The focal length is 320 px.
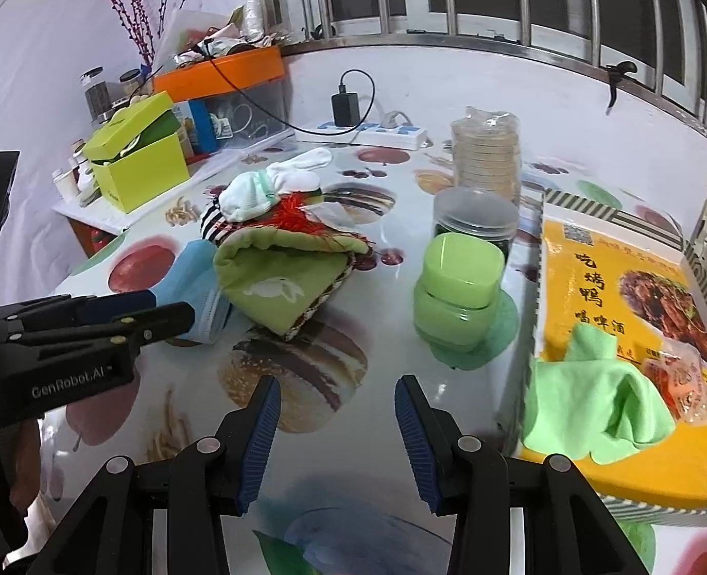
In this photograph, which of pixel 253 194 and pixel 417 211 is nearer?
pixel 253 194

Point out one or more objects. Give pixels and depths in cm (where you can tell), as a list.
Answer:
- green jar (461,288): 16.7 cm
- yellow box (646,473)
- clear lid (476,216)
- light green rag (595,401): 11.8 cm

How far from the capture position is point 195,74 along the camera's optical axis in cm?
47.0

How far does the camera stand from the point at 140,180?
17.20 inches

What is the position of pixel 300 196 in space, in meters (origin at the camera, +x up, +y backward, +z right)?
(0.092, -0.307, -0.052)

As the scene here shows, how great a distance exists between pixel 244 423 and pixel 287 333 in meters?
0.124

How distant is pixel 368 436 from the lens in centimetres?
16.2

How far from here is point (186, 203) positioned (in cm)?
38.8

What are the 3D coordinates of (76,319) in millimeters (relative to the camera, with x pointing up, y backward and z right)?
(-18, -144, -176)

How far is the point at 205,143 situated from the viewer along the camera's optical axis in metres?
0.609

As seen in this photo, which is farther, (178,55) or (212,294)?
(178,55)

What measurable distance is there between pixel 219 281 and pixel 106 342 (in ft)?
0.363

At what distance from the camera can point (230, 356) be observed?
20.7 cm

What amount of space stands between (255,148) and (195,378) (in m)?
0.559

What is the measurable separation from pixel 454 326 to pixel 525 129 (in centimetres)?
52.4

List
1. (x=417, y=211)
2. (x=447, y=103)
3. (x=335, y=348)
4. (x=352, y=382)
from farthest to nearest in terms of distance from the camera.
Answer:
1. (x=447, y=103)
2. (x=417, y=211)
3. (x=335, y=348)
4. (x=352, y=382)

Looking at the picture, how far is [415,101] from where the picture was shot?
56.1 centimetres

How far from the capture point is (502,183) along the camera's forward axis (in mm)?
246
